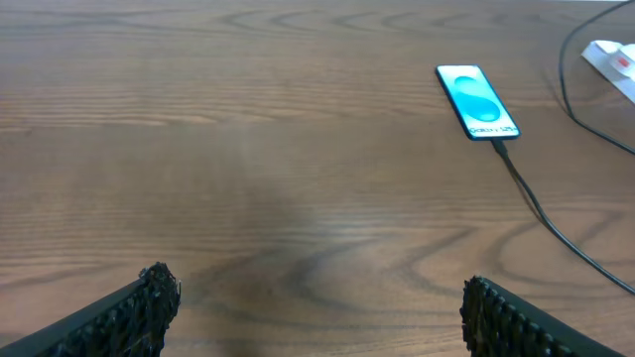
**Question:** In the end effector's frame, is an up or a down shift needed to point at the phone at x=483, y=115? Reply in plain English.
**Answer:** For pointing at the phone at x=483, y=115, the required vertical shift in gripper coordinates is down.

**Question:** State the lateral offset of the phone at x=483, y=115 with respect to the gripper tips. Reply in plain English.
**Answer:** I need to move sideways to line up with the phone at x=483, y=115, and the move is 23.2 centimetres to the right.

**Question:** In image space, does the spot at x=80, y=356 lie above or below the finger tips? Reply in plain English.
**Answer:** In the picture, the spot at x=80, y=356 is below the finger tips.

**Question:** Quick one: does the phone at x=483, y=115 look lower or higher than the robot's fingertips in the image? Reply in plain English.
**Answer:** In the image, the phone at x=483, y=115 appears higher than the robot's fingertips.

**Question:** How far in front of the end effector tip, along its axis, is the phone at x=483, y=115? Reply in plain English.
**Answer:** The forward offset of the phone at x=483, y=115 from the gripper's fingertips along the approach axis is 37.9 centimetres.

